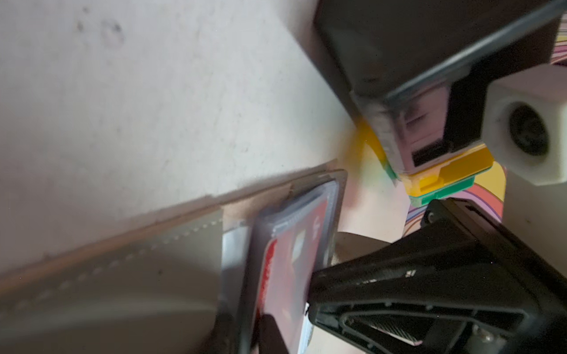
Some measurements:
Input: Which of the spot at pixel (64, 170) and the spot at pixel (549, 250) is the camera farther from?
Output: the spot at pixel (549, 250)
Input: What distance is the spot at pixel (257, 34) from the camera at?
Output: 7.1 centimeters
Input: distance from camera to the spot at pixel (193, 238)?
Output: 7.1 centimeters
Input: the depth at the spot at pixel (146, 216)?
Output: 5.9 centimeters
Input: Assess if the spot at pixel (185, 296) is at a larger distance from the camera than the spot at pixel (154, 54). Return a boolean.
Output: true
